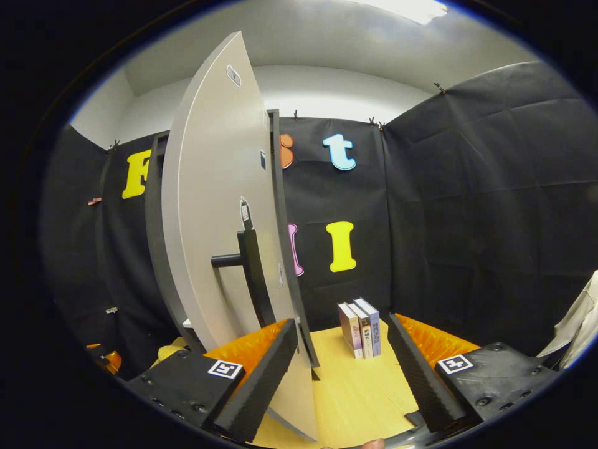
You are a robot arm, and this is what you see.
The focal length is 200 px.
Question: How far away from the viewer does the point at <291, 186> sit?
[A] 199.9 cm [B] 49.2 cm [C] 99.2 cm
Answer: C

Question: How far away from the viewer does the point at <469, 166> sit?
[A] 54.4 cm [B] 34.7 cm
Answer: A

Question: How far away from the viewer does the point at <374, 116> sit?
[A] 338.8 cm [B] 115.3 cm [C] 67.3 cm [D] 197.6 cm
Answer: B

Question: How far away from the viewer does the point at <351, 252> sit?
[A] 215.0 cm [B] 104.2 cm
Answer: B

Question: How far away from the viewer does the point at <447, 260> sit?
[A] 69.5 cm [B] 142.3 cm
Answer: A

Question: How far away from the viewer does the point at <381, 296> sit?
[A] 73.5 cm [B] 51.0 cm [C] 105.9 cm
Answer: C

